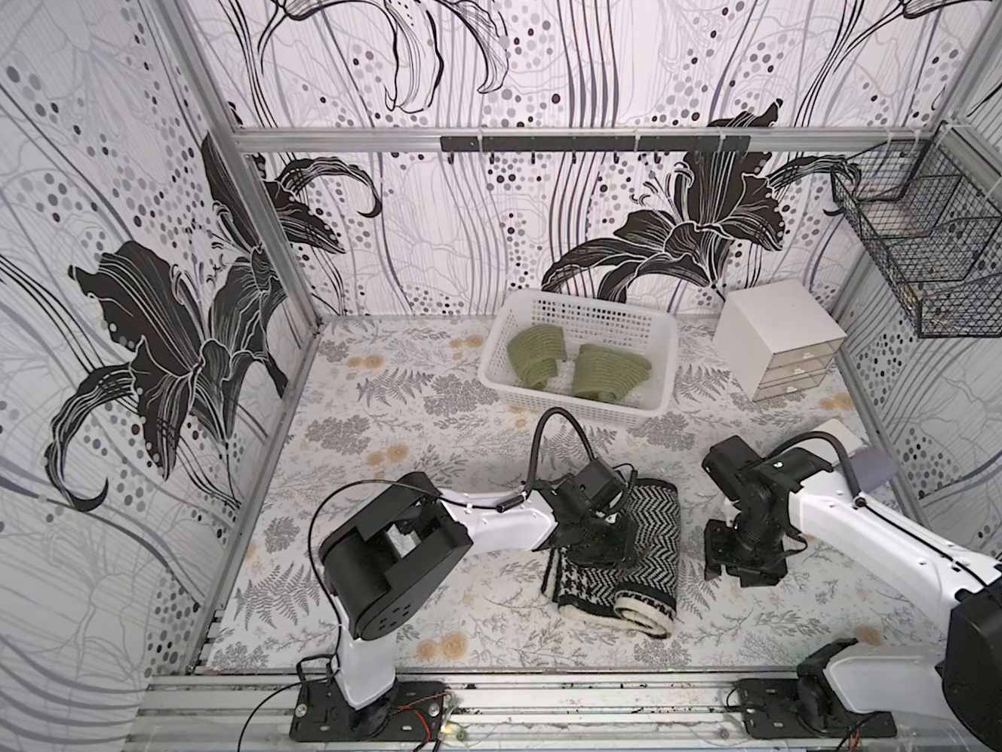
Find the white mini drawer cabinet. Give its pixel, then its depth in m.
(776, 339), 0.999 m
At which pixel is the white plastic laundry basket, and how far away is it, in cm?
(621, 357), 105.3 cm
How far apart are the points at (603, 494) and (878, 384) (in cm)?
73.6
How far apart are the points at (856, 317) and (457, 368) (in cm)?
87.7
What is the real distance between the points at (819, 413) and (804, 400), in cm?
3.6
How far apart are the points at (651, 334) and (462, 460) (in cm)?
45.3
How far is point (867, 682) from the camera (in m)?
0.590
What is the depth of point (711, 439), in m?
1.031
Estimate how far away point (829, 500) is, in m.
0.558
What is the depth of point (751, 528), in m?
0.683
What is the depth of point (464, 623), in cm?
83.2
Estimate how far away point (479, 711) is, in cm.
76.2
